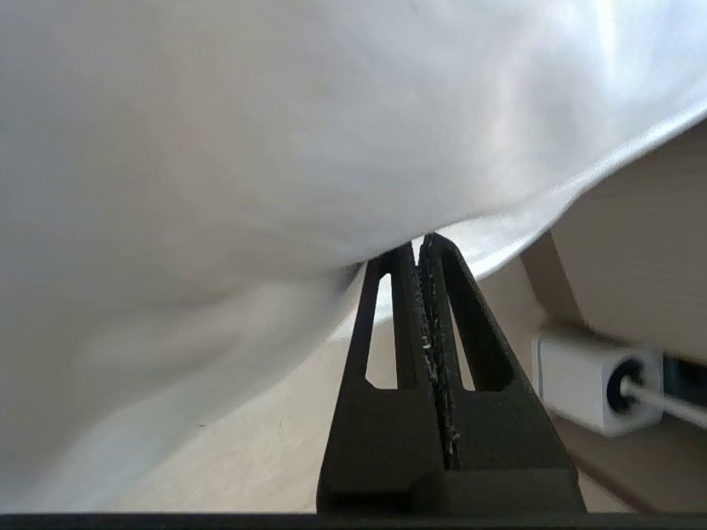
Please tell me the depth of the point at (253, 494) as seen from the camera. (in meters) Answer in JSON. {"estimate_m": 0.620}
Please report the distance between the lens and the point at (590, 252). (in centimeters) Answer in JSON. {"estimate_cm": 51.5}
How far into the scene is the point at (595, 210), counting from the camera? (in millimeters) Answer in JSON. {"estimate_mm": 481}
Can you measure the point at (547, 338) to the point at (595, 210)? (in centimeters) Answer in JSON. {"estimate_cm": 25.0}
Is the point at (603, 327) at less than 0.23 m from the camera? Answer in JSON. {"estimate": false}
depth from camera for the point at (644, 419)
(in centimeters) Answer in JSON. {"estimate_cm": 59.0}
